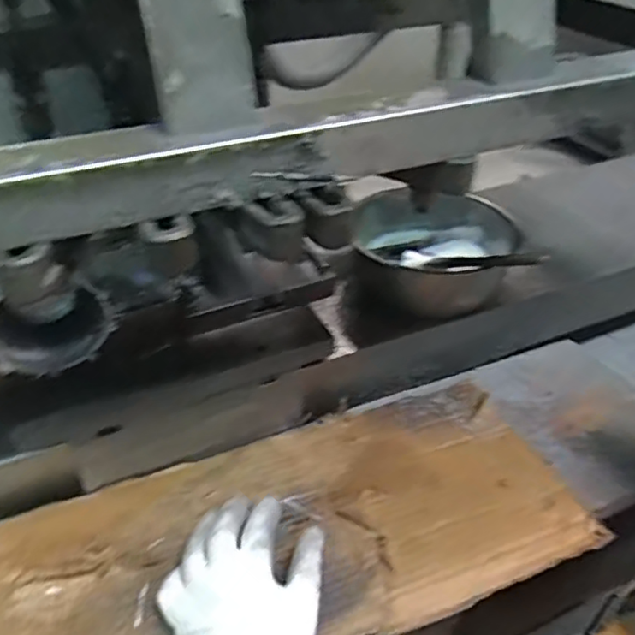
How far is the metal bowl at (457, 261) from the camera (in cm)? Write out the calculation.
Edges: (353, 255), (541, 255)
Actual size ≈ 22.1 cm
Size in the image = 541 − 353 = 188 px
Focal length ≈ 610 px
Depth = focal length × actual size / size in the image = 610 × 22.1 / 188 = 71.7 cm
